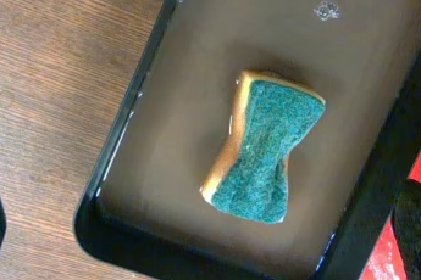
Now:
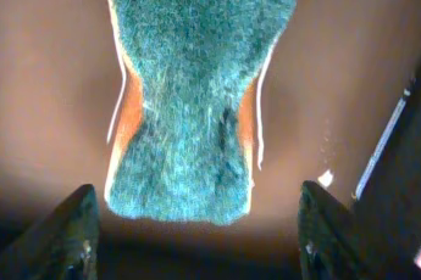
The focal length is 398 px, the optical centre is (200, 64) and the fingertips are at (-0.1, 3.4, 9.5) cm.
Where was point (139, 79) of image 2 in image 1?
[245, 133]
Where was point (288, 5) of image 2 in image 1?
[322, 109]
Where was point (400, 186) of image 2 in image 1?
[353, 231]
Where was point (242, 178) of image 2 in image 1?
[285, 196]
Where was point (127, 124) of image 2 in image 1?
[230, 157]
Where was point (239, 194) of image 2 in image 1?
[283, 204]
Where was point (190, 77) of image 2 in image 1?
[278, 133]
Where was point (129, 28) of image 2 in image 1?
[254, 107]
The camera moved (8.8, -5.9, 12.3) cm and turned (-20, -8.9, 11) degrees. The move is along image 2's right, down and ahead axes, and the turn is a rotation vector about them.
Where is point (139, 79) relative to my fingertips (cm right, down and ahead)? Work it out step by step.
In image 1: (245, 133)
Lens distortion: small
Corrected for the turn = (245, 133) rotated by (20, 8.9, -11) degrees = (309, -23)
Shift in x = 309 − 139 = 170 px
Pixels from centre = 309 − 200 = 109 px
Depth = (focal length × move right − pixels from centre × move ahead) ÷ shift = (398 × 8.8 − 109 × 12.3) ÷ 170 = (3502.4 − 1340.7) ÷ 170 = 2161.7 ÷ 170 = 12.7 cm
Right of the camera = (x − centre x) × depth ÷ focal length = (139 − 200) × 12.7 ÷ 398 = -1.9 cm
Down from the camera = (y − centre y) × depth ÷ focal length = (79 − 64) × 12.7 ÷ 398 = 0.5 cm
From the fingertips = (right, down, depth) − fingertips = (-1.9, 0.5, 12.7) − (-0.1, 3.4, 9.5) = (-1.8, -2.9, 3.2) cm
If I closed now, would that point be between the fingertips? no
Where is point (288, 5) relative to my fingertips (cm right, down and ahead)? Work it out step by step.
In image 1: (322, 109)
Lens distortion: small
Corrected for the turn = (322, 109) rotated by (20, 8.9, -11) degrees = (392, -67)
Shift in x = 392 − 288 = 104 px
Pixels from centre = 392 − 200 = 192 px
Depth = (focal length × move right − pixels from centre × move ahead) ÷ shift = (398 × 8.8 − 192 × 12.3) ÷ 104 = (3502.4 − 2361.6) ÷ 104 = 1140.8 ÷ 104 = 11.0 cm
Right of the camera = (x − centre x) × depth ÷ focal length = (288 − 200) × 11.0 ÷ 398 = 2.4 cm
Down from the camera = (y − centre y) × depth ÷ focal length = (5 − 64) × 11.0 ÷ 398 = -1.6 cm
From the fingertips = (right, down, depth) − fingertips = (2.4, -1.6, 11.0) − (-0.1, 3.4, 9.5) = (2.5, -5.0, 1.5) cm
If I closed now, would that point be between the fingertips? no
